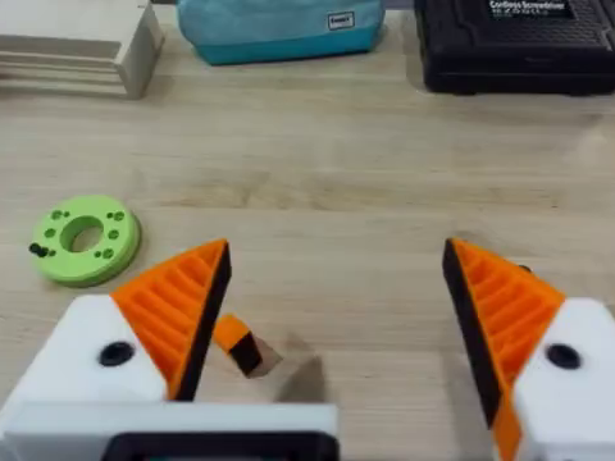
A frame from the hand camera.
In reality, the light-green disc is 3.6 inches wide.
